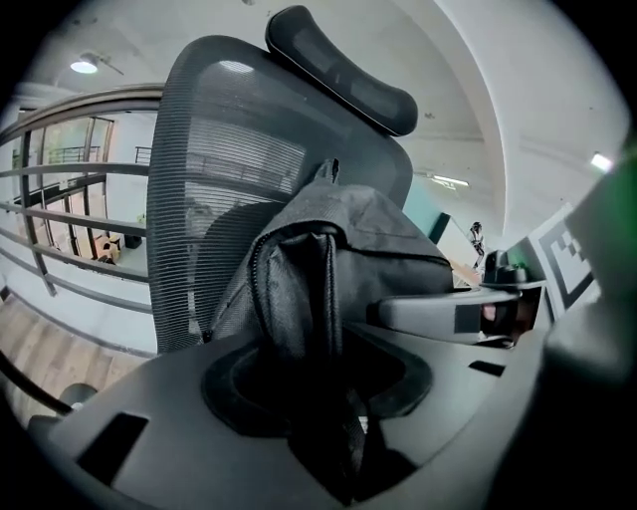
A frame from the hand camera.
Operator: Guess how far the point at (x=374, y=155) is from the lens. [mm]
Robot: 277 mm.
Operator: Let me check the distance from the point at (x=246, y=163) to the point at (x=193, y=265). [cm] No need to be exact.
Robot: 14 cm.
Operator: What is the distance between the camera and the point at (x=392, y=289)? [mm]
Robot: 128 mm.
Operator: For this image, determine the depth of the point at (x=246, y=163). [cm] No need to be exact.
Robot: 16 cm.
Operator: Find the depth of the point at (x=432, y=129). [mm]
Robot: 2453 mm.
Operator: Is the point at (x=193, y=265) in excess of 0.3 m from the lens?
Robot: Nope.
